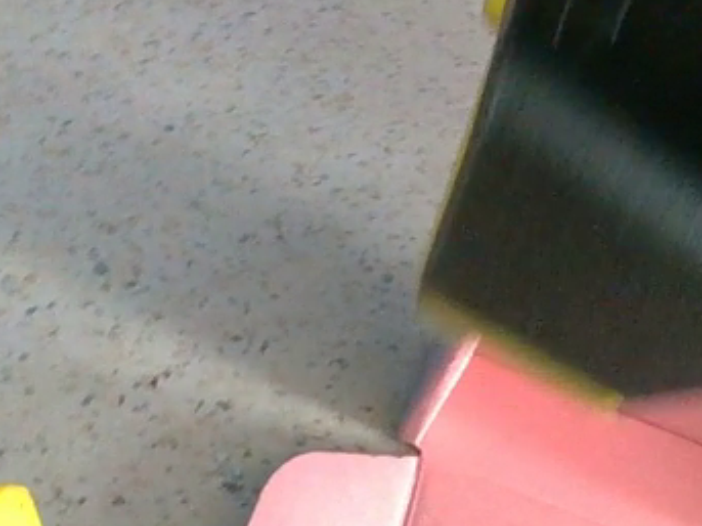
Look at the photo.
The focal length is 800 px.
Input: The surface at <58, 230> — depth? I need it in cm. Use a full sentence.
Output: Along the camera's viewing axis, the surface at <58, 230> is 23.7 centimetres out.
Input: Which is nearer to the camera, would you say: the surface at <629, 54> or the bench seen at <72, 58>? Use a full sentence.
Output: Between the surface at <629, 54> and the bench seen at <72, 58>, the one that comes first in depth is the surface at <629, 54>.
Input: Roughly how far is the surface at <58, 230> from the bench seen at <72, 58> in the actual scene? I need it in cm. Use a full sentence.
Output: The estimated distance from the bench seen at <72, 58> to the surface at <58, 230> is 7.7 centimetres.
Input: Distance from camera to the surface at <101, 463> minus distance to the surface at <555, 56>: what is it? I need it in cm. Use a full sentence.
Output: The front-to-back separation from the surface at <555, 56> back to the surface at <101, 463> is 11.8 centimetres.
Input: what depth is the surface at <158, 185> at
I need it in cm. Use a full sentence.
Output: Looking through the camera, the surface at <158, 185> is about 25.6 centimetres away.
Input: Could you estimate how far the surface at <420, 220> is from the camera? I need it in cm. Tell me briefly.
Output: The depth at the surface at <420, 220> is 27.6 centimetres.
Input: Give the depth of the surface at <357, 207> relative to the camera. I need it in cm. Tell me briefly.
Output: The surface at <357, 207> sits 27.2 centimetres from the camera.
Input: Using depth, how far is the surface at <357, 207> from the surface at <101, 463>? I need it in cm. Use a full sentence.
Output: The distance separating the surface at <357, 207> and the surface at <101, 463> is roughly 11.7 centimetres.
